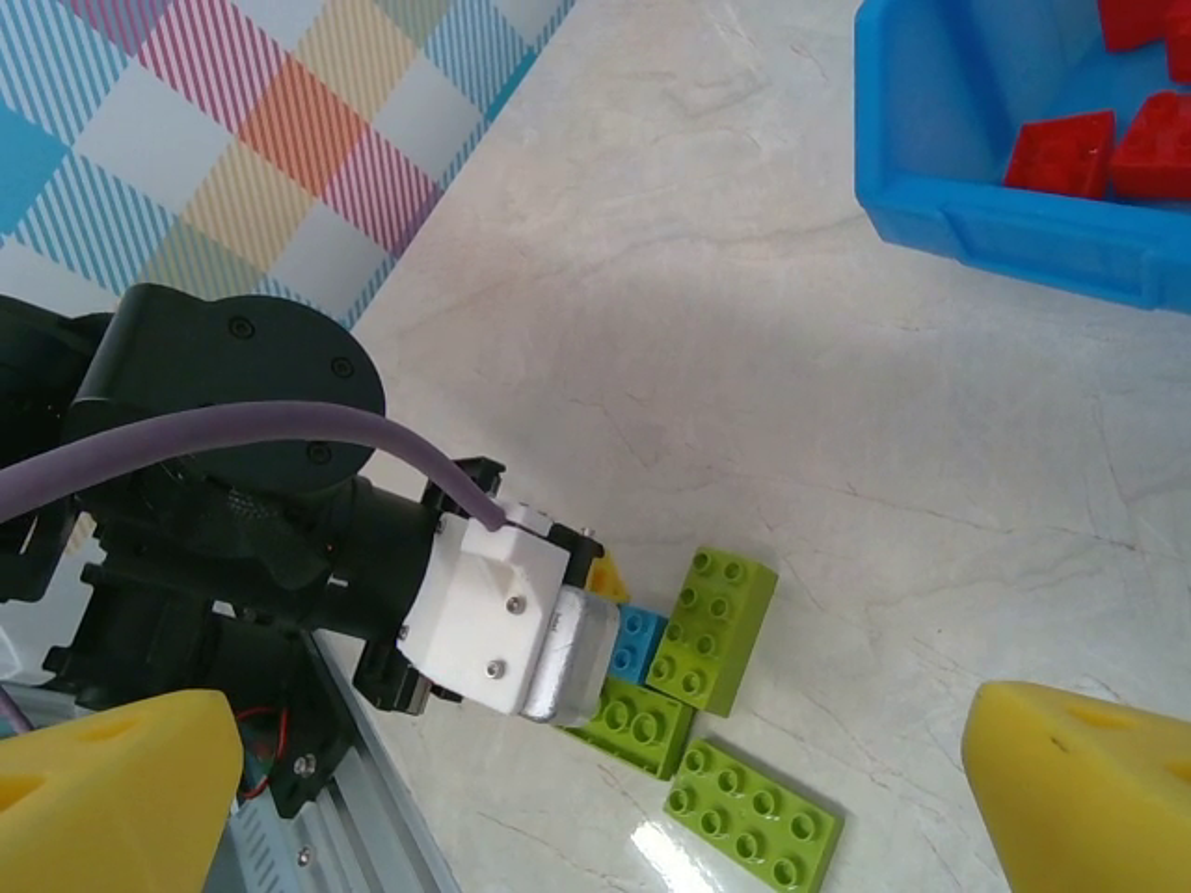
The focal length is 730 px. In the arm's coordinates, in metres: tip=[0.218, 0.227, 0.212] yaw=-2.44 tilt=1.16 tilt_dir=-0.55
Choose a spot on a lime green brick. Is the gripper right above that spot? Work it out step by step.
Lime green brick: at (754, 819)
Where the gripper would land: (975, 850)
Error right in the image ~ -0.069 m
Error up in the image ~ 0.014 m
Image right, in the arm's axes = (cos(yaw), sin(yaw)) = (cos(-2.44), sin(-2.44)) = (-0.764, -0.645)
Image up, in the arm's axes = (-sin(yaw), cos(yaw)) = (0.645, -0.764)
Move = error right * image right + error up * image up = -0.069 * (-0.764, -0.645) + 0.014 * (0.645, -0.764) = (0.062, 0.034) m
Target = tip + move = (0.218, 0.227) + (0.062, 0.034) = (0.280, 0.261) m
Distance to move = sqrt(0.062**2 + 0.034**2) = 0.071 m
Lined up (within 0.02 m)? 0.071 >= 0.02, so no
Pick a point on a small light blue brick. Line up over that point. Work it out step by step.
Small light blue brick: at (642, 627)
Where the gripper would land: (975, 850)
Error right in the image ~ -0.106 m
Error up in the image ~ 0.090 m
Image right, in the arm's axes = (cos(yaw), sin(yaw)) = (cos(-2.44), sin(-2.44)) = (-0.764, -0.645)
Image up, in the arm's axes = (-sin(yaw), cos(yaw)) = (0.645, -0.764)
Move = error right * image right + error up * image up = -0.106 * (-0.764, -0.645) + 0.090 * (0.645, -0.764) = (0.139, 0.000) m
Target = tip + move = (0.218, 0.227) + (0.139, 0.000) = (0.357, 0.227) m
Distance to move = sqrt(0.139**2 + 0.000**2) = 0.139 m
Lined up before moving (within 0.02 m)? 0.139 >= 0.02, so no
